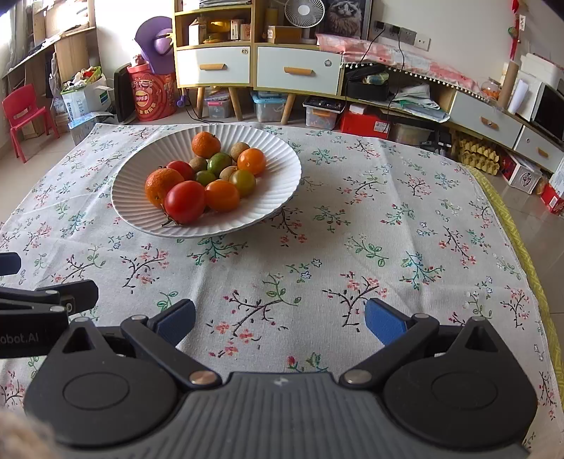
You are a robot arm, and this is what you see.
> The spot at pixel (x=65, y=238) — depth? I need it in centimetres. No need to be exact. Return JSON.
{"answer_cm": 24}
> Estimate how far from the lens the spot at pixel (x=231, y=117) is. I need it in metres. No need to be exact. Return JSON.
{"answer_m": 1.22}
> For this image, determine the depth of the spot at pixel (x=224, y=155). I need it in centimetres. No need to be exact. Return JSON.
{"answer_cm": 30}
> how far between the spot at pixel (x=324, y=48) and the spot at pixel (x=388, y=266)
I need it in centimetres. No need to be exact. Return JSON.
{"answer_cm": 104}
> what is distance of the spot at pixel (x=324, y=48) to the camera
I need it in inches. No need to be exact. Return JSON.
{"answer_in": 34}
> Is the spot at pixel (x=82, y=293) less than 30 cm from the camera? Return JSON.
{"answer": true}
